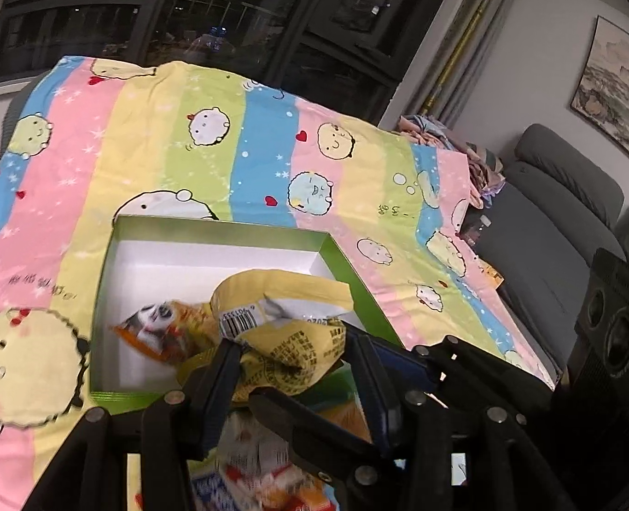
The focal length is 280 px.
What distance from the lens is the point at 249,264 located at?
0.36 metres

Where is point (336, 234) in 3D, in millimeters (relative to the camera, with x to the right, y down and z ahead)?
(42, -40, 541)

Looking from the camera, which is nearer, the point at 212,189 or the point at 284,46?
the point at 212,189

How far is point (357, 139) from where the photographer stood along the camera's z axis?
2.083ft

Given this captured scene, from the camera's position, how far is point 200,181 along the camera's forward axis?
0.45 meters

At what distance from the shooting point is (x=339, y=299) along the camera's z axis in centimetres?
12.1

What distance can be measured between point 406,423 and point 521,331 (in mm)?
858

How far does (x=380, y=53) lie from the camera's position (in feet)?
3.67

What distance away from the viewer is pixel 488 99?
44.96 inches

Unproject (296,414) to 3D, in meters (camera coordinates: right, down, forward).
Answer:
(-0.005, 0.049, 0.078)

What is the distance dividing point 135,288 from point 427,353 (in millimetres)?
290

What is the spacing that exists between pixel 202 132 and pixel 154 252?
259mm

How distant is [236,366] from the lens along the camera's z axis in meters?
0.10

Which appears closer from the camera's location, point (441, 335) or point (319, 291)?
point (319, 291)

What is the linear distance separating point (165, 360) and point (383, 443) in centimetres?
18.2

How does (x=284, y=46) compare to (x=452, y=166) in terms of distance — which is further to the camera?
(x=284, y=46)

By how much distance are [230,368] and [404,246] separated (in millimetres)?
598

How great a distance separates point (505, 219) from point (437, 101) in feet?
2.43

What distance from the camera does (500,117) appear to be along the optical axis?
43.86 inches

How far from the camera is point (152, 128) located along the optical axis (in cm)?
38.1

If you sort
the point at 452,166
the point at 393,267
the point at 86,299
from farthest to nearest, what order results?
the point at 452,166 → the point at 393,267 → the point at 86,299

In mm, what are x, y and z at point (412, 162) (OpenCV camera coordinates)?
(271, -258, 717)

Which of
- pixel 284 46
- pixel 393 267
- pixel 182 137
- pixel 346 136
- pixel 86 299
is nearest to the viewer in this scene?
pixel 86 299
